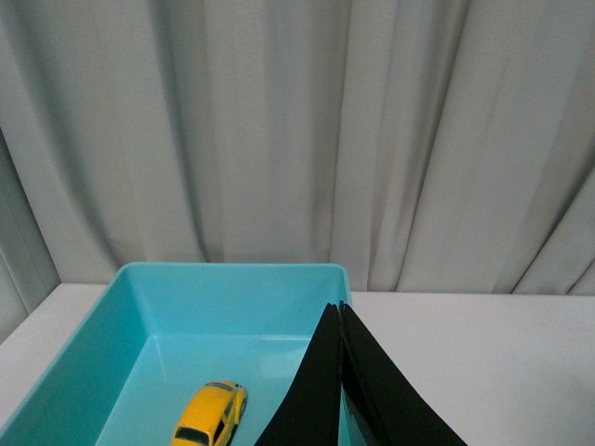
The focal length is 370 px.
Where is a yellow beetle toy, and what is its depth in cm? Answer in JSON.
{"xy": [209, 414], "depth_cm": 30.5}
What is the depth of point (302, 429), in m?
0.060
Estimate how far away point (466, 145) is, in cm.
38.7
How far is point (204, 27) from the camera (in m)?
0.356
